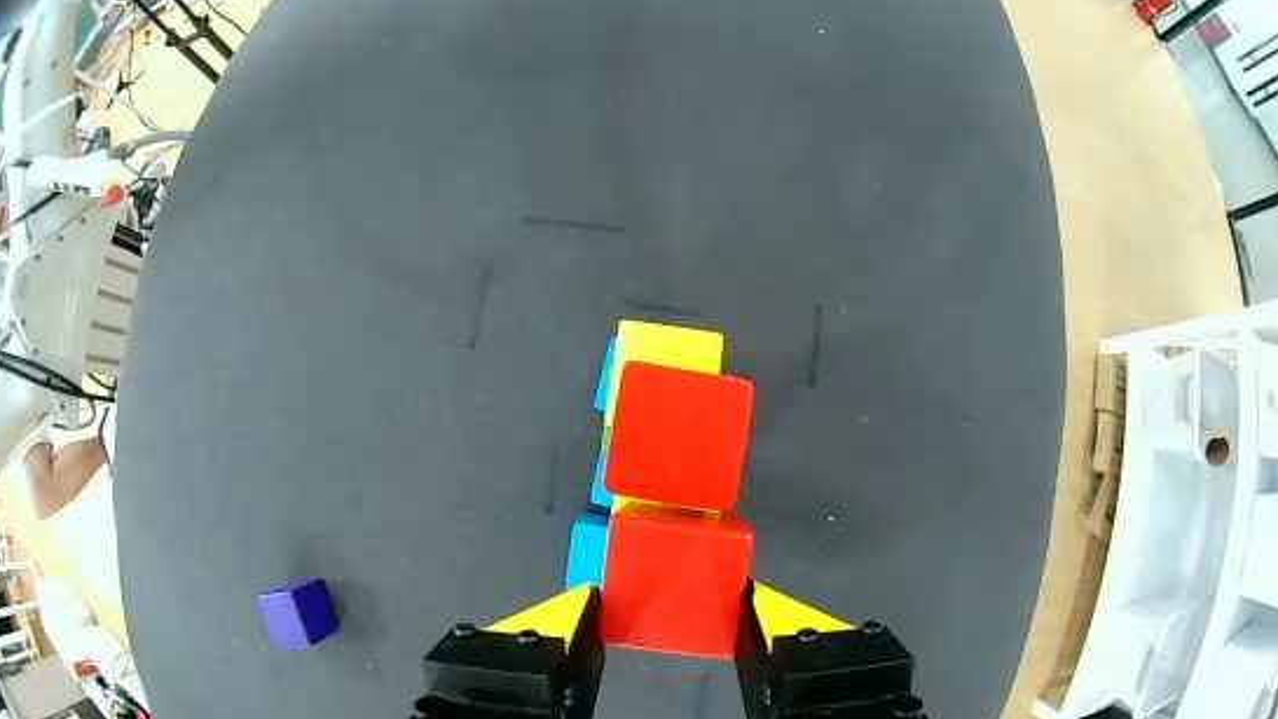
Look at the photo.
* **the red cube at (679, 443) est. width:** 2.8 centimeters
* **range to the purple cube at (300, 612):** 17.3 centimeters
* **point-to-point distance the purple cube at (300, 612)–the red cube at (679, 443):** 21.9 centimeters
